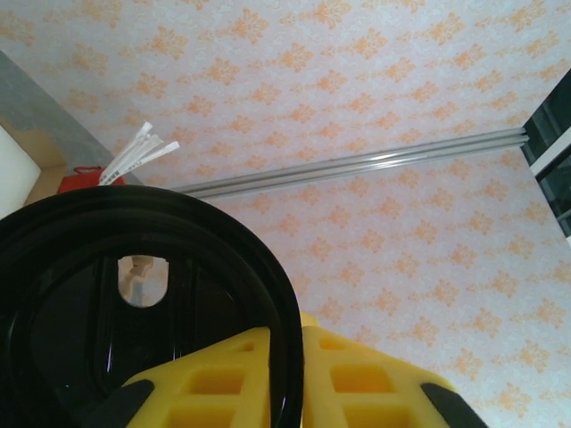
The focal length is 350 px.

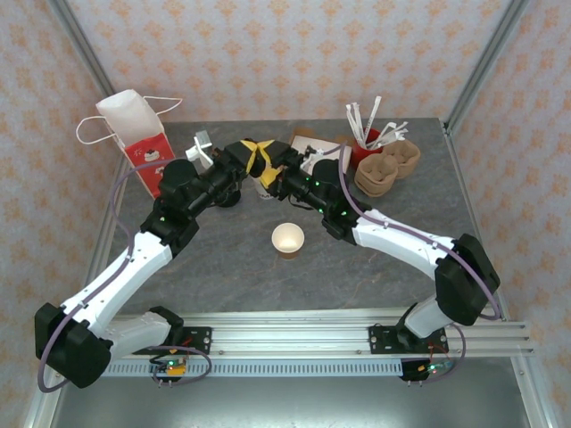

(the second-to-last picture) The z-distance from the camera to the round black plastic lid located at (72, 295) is 10.9 cm.
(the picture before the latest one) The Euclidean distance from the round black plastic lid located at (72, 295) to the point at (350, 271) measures 71.4 cm.
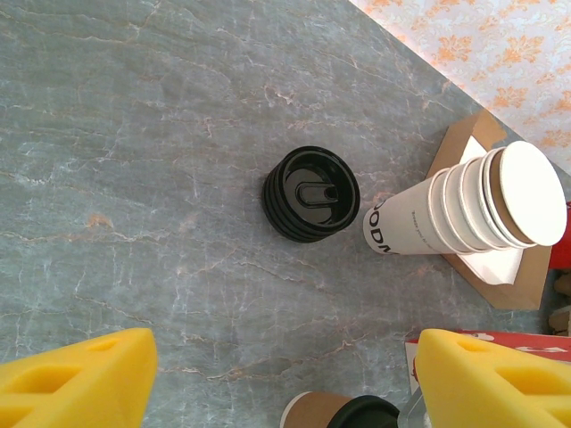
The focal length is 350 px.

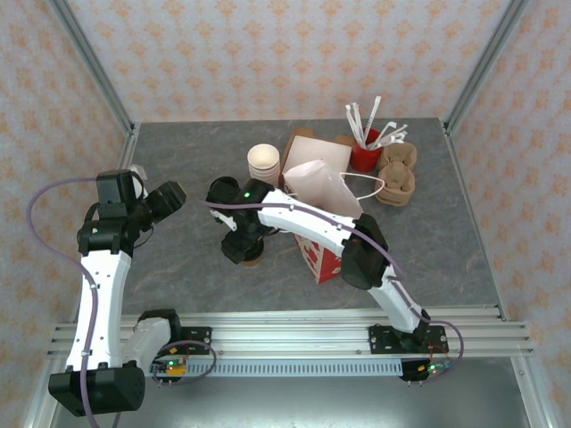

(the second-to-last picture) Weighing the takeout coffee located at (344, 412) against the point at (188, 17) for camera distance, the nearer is the takeout coffee located at (344, 412).
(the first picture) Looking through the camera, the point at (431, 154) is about 84.1 cm away.
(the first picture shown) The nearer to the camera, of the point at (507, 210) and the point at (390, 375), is the point at (390, 375).
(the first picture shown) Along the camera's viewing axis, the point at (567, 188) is 226.7 cm out.
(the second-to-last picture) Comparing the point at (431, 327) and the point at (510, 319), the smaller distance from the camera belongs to the point at (431, 327).
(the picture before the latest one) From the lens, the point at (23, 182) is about 27.4 cm away.
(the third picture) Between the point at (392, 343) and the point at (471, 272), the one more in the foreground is the point at (392, 343).
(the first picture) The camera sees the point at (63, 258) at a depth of 10.7 cm.
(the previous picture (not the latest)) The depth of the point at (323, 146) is 42.5 cm.
